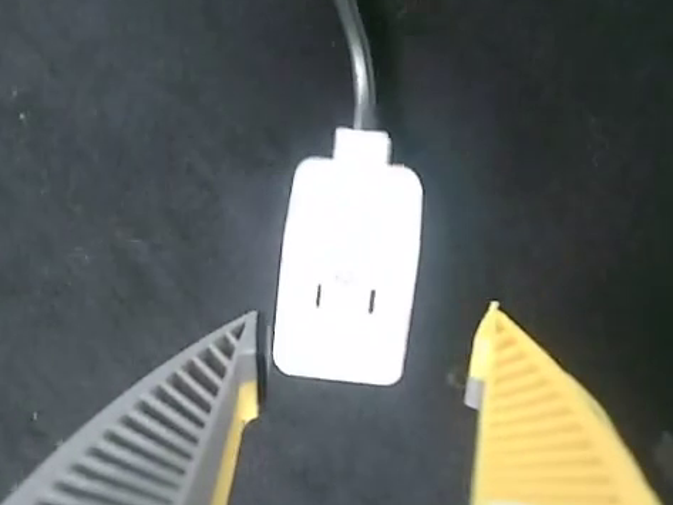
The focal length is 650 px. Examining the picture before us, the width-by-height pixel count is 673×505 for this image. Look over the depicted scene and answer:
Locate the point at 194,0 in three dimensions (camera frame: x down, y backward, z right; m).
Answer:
(-0.057, -0.144, -0.032)

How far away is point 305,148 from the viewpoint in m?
0.15

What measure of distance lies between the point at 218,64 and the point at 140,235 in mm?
47

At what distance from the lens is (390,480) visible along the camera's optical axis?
0.18 metres

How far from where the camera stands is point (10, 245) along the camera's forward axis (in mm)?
161

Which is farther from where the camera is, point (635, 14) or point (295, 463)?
point (295, 463)

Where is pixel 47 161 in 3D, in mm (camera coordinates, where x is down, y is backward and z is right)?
(-22, -155, -71)

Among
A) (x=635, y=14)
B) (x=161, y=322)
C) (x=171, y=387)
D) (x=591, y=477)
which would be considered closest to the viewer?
(x=591, y=477)

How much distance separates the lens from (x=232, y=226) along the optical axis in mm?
160

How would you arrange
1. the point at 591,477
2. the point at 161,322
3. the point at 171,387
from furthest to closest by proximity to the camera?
1. the point at 161,322
2. the point at 171,387
3. the point at 591,477

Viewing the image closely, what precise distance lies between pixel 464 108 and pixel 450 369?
0.219 feet

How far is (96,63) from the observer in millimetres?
148

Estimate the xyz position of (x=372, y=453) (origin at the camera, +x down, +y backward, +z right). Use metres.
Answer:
(0.055, -0.180, 0.010)

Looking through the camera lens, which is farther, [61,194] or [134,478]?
[61,194]

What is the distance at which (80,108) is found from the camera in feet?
0.49

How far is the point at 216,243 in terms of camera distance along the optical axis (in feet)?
0.53

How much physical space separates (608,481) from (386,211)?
6.6 cm

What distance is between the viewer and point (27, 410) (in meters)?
0.18

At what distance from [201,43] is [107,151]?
3.5 cm

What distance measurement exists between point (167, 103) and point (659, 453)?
15.6 centimetres

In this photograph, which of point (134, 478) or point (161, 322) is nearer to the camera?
point (134, 478)

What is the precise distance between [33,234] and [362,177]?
0.09 meters

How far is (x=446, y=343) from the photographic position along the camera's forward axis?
0.17 metres
